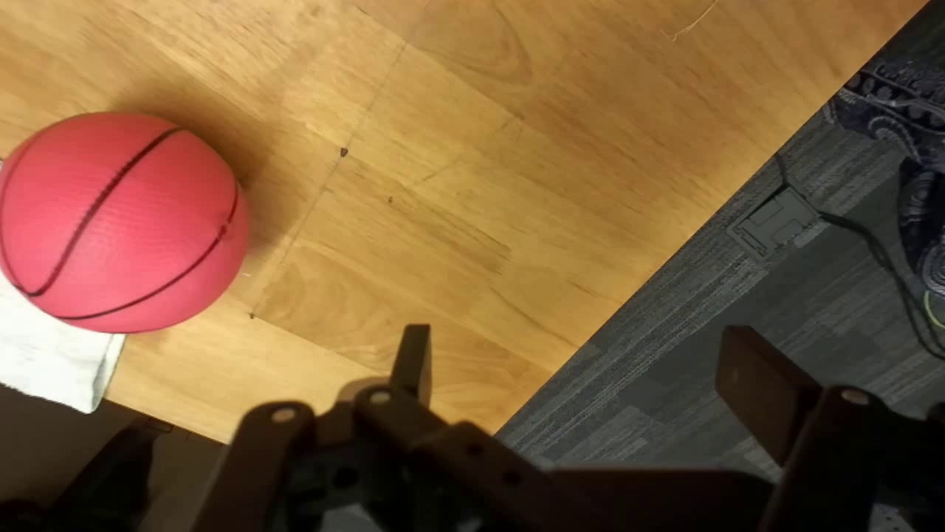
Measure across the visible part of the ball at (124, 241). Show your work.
True size: about 10.8 cm
Edges: (124, 114), (124, 333)
Apparent size = 333 - 114 = 219 px
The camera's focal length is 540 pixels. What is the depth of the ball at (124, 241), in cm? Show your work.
Depth = focal length * true size / apparent size = 540 * 10.8 / 219 = 26.6 cm
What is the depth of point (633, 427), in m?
1.823
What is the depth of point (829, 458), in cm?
9.0
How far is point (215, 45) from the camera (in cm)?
30.3
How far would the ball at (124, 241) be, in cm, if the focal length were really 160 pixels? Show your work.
Depth = focal length * true size / apparent size = 160 * 10.8 / 219 = 7.9 cm
